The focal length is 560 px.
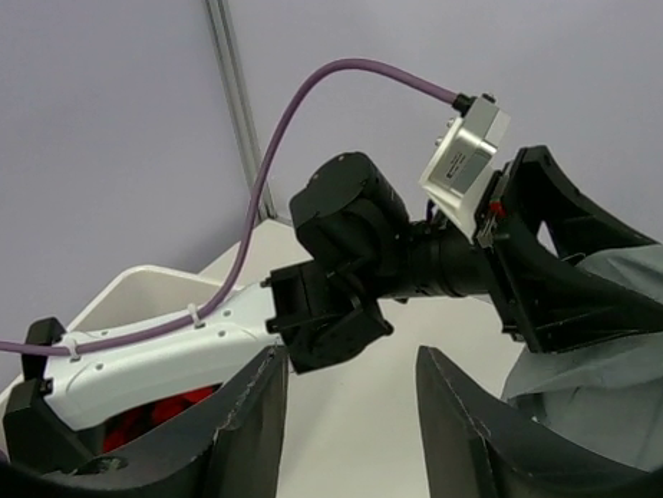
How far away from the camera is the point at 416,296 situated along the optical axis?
40.8cm

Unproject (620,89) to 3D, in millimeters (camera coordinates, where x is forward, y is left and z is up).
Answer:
(656, -341, 188)

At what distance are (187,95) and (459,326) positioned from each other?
2.014ft

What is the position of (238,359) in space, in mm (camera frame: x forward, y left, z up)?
(418, 69, -83)

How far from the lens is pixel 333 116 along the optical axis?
97.0cm

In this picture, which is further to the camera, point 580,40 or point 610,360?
point 580,40

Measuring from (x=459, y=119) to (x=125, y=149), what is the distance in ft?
2.489

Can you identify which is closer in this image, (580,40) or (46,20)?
(580,40)

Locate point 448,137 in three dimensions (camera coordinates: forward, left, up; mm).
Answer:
(300, -62, 59)

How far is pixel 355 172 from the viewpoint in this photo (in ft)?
1.194

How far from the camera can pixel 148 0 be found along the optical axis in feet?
2.907

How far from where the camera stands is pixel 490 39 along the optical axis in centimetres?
72.2

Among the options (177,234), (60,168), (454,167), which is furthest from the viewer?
(177,234)

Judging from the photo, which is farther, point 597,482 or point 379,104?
point 379,104

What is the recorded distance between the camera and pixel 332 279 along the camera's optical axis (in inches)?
15.34

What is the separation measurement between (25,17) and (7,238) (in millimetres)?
301

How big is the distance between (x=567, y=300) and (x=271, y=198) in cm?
94.6

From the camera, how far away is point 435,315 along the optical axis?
95.4cm

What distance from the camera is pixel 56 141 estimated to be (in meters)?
0.841

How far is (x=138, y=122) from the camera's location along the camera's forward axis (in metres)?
0.940

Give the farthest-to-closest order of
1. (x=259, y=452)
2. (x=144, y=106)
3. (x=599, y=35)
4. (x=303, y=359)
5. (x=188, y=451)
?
(x=144, y=106), (x=599, y=35), (x=303, y=359), (x=259, y=452), (x=188, y=451)

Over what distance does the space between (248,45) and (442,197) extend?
78.9 cm

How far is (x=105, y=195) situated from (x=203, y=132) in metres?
0.219
